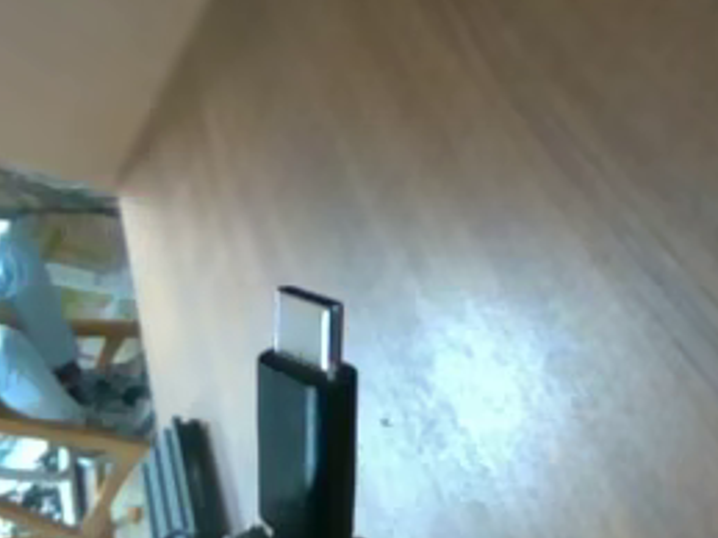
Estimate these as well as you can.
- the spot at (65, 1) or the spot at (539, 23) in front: the spot at (539, 23)
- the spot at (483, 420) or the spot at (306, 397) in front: the spot at (306, 397)
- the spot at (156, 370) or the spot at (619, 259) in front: the spot at (619, 259)
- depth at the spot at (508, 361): 15.8 in
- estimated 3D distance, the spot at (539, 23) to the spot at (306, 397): 15.0 in
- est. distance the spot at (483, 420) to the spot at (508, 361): 1.1 in
